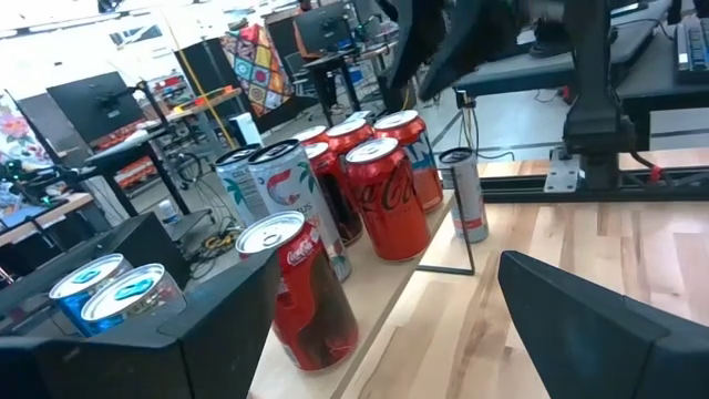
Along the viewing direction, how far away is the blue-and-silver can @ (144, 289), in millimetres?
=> The blue-and-silver can @ (144, 289) has a depth from the camera of 226 millimetres.
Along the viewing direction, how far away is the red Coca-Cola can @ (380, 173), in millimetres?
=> The red Coca-Cola can @ (380, 173) has a depth from the camera of 349 millimetres.
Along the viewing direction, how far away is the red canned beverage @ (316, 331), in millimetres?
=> The red canned beverage @ (316, 331) has a depth from the camera of 271 millimetres.
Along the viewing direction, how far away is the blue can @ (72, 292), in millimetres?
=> The blue can @ (72, 292) has a depth from the camera of 256 millimetres.
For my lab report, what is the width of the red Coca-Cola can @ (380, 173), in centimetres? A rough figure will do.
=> The width across the red Coca-Cola can @ (380, 173) works out to 6 centimetres.
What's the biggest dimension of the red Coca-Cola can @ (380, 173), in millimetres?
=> Based on the photo, the length of the red Coca-Cola can @ (380, 173) is estimated at 130 millimetres.
